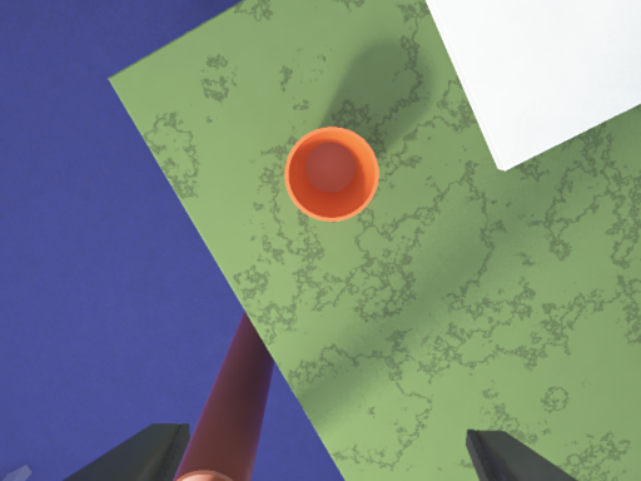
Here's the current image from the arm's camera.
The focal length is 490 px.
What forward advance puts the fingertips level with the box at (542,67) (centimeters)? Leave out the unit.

36.2

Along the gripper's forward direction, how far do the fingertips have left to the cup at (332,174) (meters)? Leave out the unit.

0.370

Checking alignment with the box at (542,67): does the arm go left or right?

right

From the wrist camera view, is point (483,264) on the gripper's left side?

No

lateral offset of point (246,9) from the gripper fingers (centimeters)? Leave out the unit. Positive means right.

-7.9

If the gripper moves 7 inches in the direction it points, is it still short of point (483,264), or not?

Yes

